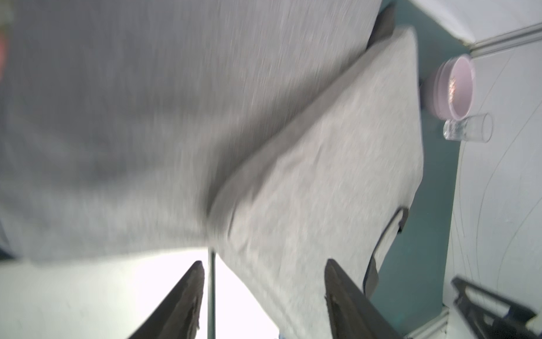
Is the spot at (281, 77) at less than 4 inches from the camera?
no

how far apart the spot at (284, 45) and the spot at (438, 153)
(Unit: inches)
21.4 inches

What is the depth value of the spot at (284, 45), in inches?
7.1 inches

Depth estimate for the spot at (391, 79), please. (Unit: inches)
9.6 inches

